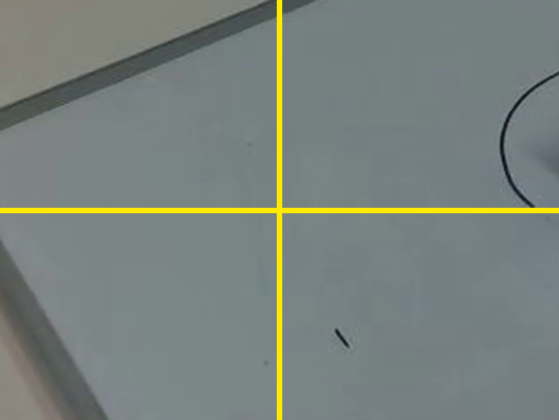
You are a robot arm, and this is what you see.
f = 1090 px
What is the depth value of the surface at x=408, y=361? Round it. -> 47 cm
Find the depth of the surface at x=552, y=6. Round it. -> 65 cm
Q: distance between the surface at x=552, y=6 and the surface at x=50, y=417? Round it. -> 38 cm
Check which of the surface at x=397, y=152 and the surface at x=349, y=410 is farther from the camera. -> the surface at x=397, y=152
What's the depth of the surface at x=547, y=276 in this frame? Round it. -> 50 cm
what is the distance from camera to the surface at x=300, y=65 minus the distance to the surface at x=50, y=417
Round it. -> 16 cm
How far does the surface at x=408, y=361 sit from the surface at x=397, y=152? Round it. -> 14 cm
